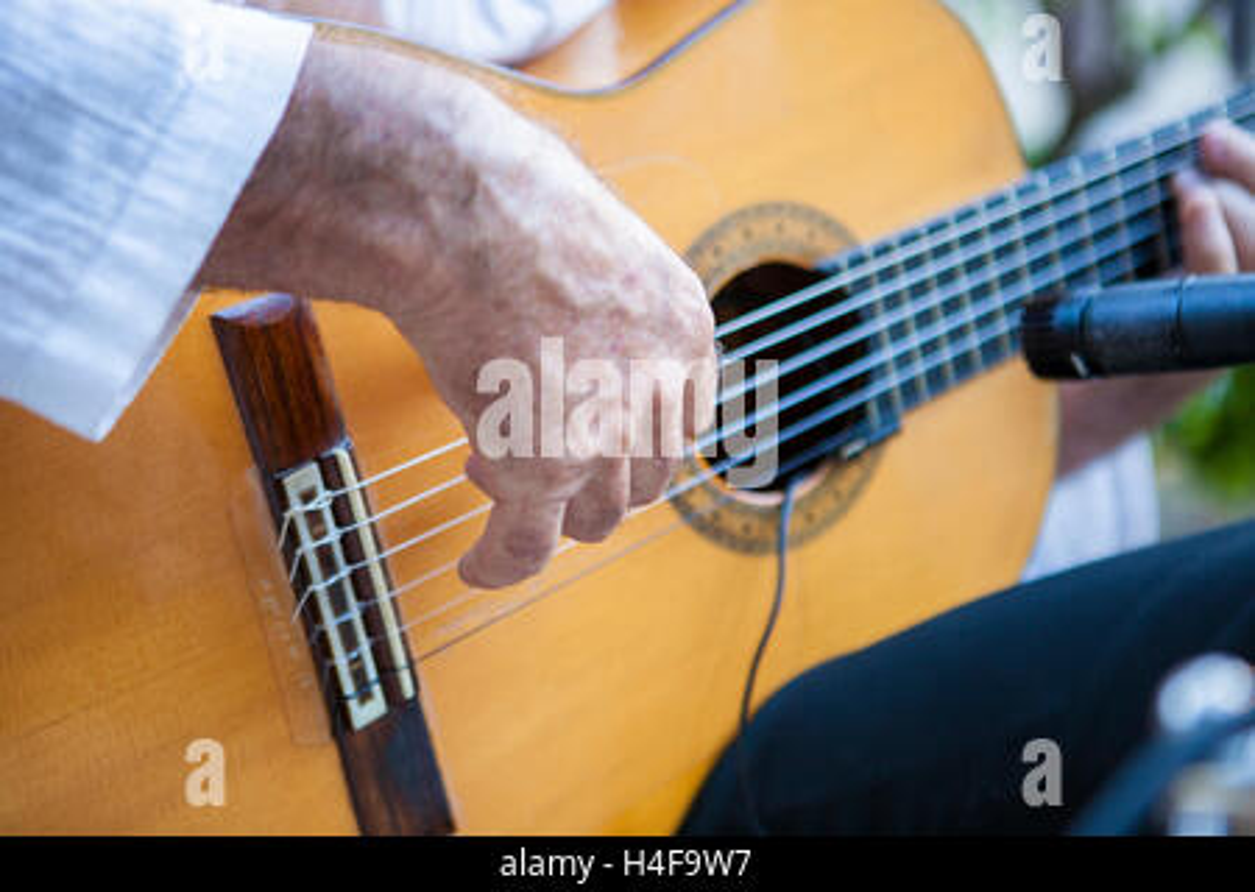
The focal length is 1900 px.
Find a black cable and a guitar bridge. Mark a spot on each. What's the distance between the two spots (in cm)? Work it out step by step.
Black cable: at (762, 648), depth ≈ 73.7 cm
Guitar bridge: at (336, 564), depth ≈ 60.2 cm
Offset across the image ≈ 15.1 cm
Depth offset = 73.7 − 60.2 = 13.5 cm
Total distance = √(offset across the image² + depth offset²) = √(15.1² + 13.5²) = 20.3 cm
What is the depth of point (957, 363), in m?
0.797
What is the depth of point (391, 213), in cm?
52.8
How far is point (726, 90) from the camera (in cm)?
71.4
